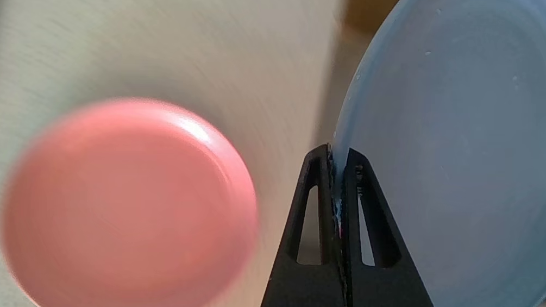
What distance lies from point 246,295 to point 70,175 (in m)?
0.20

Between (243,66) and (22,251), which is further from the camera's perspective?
(243,66)

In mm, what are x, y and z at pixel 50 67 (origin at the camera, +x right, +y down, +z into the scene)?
(-182, -71, 307)

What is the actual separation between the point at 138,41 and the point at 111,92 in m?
0.05

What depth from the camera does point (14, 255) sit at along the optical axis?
0.28m

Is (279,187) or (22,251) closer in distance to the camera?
(22,251)

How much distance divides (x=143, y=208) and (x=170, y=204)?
2.5 cm

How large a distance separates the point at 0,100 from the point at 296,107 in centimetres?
25.4

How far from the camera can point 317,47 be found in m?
0.38

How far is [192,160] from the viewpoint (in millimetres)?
341

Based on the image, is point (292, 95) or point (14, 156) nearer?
point (14, 156)

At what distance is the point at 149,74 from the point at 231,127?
8.7 cm

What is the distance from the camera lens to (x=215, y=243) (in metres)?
0.34

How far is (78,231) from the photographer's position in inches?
12.31

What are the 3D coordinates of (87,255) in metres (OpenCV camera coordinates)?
(-0.161, 0.089, 0.315)

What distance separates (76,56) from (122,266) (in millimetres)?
186

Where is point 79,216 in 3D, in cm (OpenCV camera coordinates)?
(-16.6, 5.5, 31.2)

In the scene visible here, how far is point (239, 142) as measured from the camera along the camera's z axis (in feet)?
1.18

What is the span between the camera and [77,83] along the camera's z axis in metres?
0.31

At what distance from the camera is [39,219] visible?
11.61 inches

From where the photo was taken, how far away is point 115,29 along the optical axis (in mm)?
322
